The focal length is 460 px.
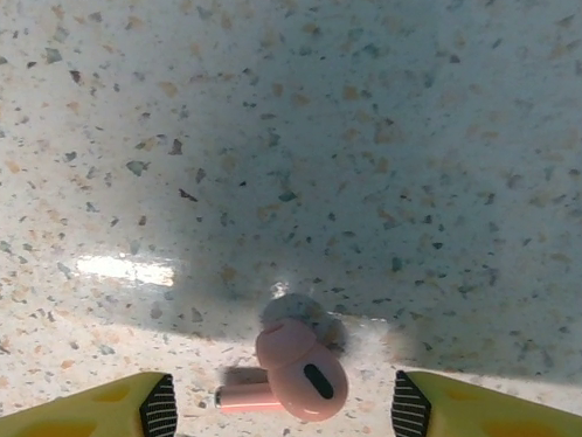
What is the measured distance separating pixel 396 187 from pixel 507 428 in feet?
0.15

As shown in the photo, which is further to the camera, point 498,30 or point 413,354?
point 413,354

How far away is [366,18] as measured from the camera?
0.08 meters

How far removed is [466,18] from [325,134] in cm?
3.1

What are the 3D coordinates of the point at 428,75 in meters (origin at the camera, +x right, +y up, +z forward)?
(0.024, 0.025, 0.082)

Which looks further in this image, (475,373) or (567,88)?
(475,373)

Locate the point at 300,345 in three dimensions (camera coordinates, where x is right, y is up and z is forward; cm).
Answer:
(0.2, -2.7, 9.7)

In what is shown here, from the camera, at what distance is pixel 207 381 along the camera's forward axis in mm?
110

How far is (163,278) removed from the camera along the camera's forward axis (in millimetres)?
102

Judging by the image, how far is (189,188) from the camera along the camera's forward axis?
94 mm

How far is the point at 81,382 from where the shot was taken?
11.5cm

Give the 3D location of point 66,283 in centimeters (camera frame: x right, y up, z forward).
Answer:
(-5.3, -1.5, 10.5)

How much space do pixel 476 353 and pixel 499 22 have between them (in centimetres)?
6.5

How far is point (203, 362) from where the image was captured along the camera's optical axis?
108mm

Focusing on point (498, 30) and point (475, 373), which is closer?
point (498, 30)

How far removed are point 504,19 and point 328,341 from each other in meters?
0.07

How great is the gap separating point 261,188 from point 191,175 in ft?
0.05

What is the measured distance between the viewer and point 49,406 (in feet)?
0.24

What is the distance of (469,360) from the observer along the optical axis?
9.9 cm

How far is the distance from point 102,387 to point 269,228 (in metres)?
0.04

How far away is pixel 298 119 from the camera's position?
0.09 meters
